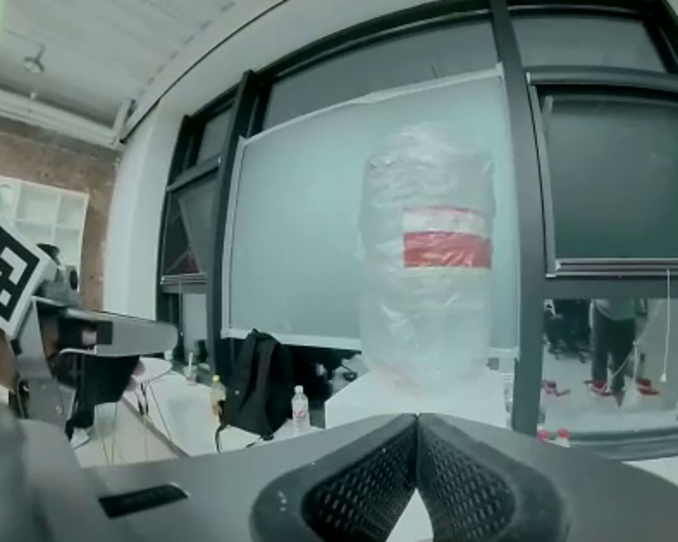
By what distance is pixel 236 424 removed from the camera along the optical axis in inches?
45.32

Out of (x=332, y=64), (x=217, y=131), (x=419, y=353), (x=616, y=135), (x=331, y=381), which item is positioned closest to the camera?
(x=419, y=353)

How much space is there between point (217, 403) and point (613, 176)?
2.037 metres

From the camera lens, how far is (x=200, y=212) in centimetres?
199.8

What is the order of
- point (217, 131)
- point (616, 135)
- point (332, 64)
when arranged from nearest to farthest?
point (616, 135)
point (332, 64)
point (217, 131)

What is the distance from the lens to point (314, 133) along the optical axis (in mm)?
1389

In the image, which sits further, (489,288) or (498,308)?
(498,308)

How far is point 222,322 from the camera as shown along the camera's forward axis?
1.633 metres

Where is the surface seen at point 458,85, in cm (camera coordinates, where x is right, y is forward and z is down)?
(48.1, 95.8, -85.8)

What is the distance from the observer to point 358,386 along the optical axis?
44.5 cm

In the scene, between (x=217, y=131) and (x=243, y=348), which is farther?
(x=217, y=131)

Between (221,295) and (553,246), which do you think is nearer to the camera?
(553,246)

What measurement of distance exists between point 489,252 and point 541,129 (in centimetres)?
73.5

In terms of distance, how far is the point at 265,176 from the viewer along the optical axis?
1.568 meters

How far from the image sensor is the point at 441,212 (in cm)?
37.6

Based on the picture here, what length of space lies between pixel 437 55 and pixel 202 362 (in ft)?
8.063

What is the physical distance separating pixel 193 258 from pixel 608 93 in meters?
2.639

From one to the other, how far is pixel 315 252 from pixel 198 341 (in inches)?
51.55

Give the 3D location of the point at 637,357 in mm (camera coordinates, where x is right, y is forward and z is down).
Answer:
(1083, 526, 322)

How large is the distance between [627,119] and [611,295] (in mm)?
761

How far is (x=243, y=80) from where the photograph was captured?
5.733 feet

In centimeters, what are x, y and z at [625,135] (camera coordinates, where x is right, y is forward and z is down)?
(105.9, 55.9, -58.3)

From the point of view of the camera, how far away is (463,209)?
0.373m
